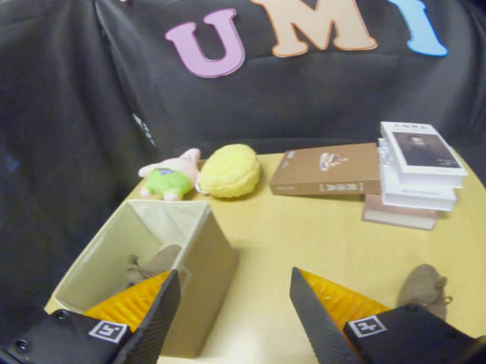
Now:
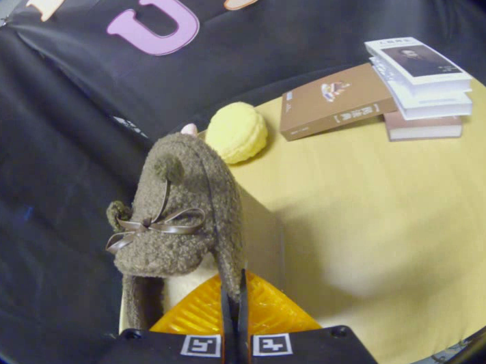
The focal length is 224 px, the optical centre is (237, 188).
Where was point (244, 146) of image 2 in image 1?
[232, 185]
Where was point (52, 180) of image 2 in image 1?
[54, 148]
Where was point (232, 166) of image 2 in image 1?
[214, 199]
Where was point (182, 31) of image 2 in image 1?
[227, 61]
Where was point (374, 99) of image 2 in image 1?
[362, 178]
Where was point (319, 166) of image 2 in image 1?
[288, 223]
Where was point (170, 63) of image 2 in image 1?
[203, 87]
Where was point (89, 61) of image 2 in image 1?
[139, 56]
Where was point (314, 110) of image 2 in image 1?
[306, 174]
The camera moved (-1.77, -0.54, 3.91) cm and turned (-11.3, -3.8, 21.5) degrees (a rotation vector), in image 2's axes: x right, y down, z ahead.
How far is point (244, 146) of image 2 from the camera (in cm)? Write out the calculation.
Same point in image 1: (232, 185)
Lens distortion: too large to triangulate
Depth ≈ 49.1 cm
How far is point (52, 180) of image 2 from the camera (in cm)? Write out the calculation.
Same point in image 1: (54, 148)
Lens distortion: too large to triangulate
Depth ≈ 54.7 cm
